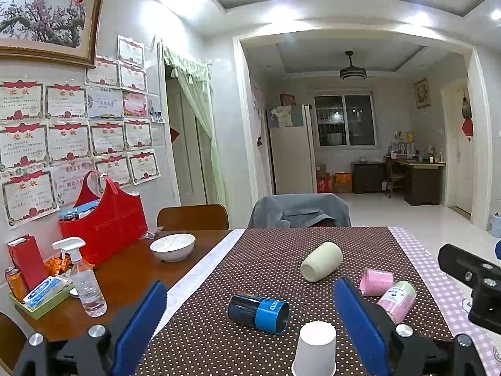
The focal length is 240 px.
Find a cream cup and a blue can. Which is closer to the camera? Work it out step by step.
Cream cup: at (321, 261), depth ≈ 56.4 cm
Blue can: at (259, 313), depth ≈ 41.3 cm
Depths: 41.3 < 56.4
Answer: blue can
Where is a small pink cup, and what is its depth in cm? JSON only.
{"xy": [376, 281], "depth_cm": 45.5}
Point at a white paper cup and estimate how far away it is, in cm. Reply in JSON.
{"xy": [314, 352], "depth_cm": 28.3}
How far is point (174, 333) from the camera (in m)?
0.443
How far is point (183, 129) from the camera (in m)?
2.432
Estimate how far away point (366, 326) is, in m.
0.077
